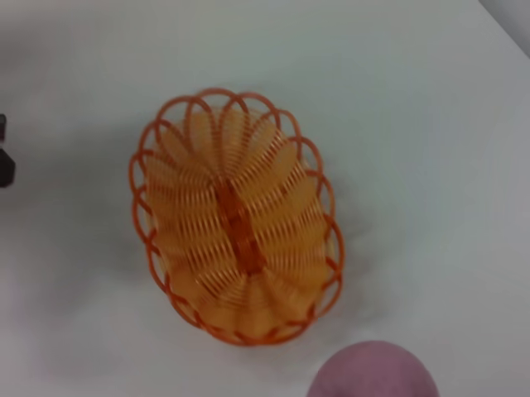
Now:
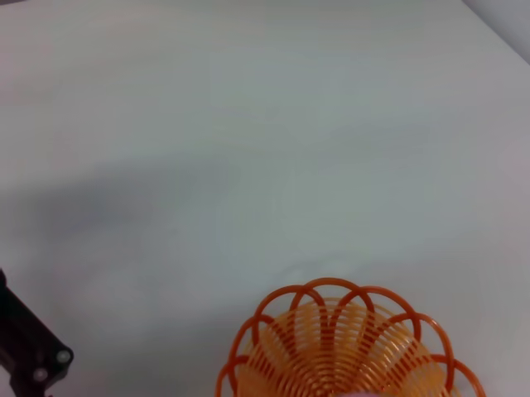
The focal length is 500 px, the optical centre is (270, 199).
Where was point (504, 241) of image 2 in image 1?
[360, 61]
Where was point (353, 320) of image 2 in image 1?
[234, 122]
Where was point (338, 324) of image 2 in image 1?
[223, 127]
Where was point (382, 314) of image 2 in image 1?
[254, 114]
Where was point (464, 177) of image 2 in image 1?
[333, 13]
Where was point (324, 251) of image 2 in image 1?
[217, 80]
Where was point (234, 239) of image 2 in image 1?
[141, 76]
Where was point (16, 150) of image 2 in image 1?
out of view
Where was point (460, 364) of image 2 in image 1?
[306, 139]
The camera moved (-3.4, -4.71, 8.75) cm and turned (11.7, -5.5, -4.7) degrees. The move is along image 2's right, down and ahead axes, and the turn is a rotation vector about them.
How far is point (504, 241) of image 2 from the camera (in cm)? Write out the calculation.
Match in image 1: (360, 61)
Lens distortion: small
Corrected for the turn = (360, 61) rotated by (-11.7, 5.5, 4.7) degrees = (414, 174)
Parallax in x = 414 − 504 = -90 px
Pixels from centre = 414 − 270 = 144 px
Depth = (focal length × move right − pixels from centre × move ahead) ÷ parallax = (500 × (-3.4) − 144 × 8.75) ÷ (-90) = (-1700 − 1260) ÷ (-90) = -2960 ÷ (-90) = 32.9 cm
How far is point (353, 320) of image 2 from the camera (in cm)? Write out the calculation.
Match in image 1: (234, 122)
Lens distortion: small
Corrected for the turn = (234, 122) rotated by (-11.7, 5.5, 4.7) degrees = (284, 224)
Parallax in y = 224 − 320 = -96 px
Pixels from centre = 224 − 199 = 25 px
Depth = (focal length × move down − pixels from centre × move ahead) ÷ parallax = (500 × (-4.71) − 25 × 8.75) ÷ (-96) = (-2355 − 218.75) ÷ (-96) = -2573.75 ÷ (-96) = 26.8 cm
